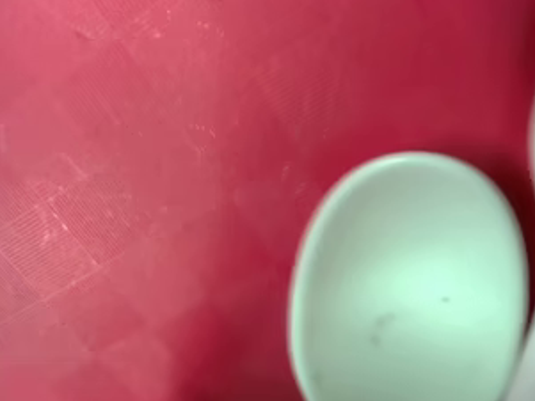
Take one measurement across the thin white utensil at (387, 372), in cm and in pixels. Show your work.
Real size ~ 3.1 cm
Opposite edges: (295, 372), (511, 372)
Apparent size = 511 - 295 = 216 px
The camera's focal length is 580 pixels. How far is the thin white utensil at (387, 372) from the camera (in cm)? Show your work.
Depth = focal length * real size / apparent size = 580 * 3.1 / 216 = 8.3 cm
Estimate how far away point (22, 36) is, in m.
0.076
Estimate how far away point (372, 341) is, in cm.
8.3
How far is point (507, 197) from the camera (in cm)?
8.0
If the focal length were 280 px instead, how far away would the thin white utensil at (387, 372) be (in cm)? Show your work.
Depth = focal length * real size / apparent size = 280 * 3.1 / 216 = 4.0 cm
